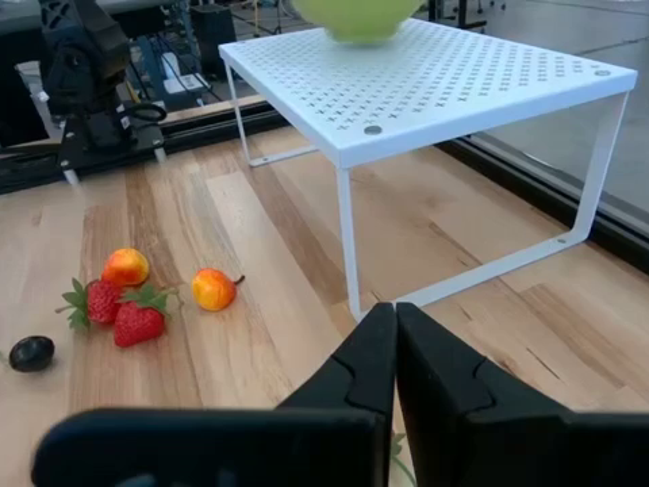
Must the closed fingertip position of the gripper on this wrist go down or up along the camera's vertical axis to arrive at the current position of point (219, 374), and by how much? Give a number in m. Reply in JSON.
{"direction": "down", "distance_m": 0.067}

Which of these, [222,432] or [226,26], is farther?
[226,26]

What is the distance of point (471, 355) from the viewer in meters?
0.073

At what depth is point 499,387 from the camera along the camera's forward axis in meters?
0.062

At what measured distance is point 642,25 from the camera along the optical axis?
4.129 m

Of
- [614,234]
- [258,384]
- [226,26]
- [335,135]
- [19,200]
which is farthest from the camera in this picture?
[226,26]

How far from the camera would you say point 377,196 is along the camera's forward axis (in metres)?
0.454

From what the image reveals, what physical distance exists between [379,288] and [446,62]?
184 mm

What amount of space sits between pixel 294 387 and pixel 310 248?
0.146 meters

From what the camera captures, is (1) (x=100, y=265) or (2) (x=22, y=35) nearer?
(1) (x=100, y=265)

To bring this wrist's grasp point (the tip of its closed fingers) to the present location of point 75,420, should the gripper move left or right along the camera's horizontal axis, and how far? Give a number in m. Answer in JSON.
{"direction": "left", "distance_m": 0.038}

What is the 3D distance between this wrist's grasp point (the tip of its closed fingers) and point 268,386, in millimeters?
192

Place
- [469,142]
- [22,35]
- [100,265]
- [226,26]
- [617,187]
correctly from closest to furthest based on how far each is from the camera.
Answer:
[100,265] < [469,142] < [22,35] < [617,187] < [226,26]

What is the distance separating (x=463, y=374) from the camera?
67 mm

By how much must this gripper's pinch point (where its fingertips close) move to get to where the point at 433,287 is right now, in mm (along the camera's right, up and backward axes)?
(65, -15, -223)

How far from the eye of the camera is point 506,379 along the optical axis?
6.5cm

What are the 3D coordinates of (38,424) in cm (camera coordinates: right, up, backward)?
(-17.4, -11.0, -27.8)

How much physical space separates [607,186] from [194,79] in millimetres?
2739

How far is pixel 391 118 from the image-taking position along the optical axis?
25.1 cm

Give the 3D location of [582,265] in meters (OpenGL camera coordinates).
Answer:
(0.204, -0.018, -0.332)

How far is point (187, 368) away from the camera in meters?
0.298

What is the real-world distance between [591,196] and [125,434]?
385mm

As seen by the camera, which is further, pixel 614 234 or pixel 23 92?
pixel 23 92

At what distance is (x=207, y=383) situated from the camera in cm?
28.7

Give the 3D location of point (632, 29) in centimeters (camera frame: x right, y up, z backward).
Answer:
(304.3, 212.4, -408.6)

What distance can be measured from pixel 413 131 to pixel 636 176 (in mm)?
2449

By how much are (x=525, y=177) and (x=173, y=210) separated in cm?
36.3
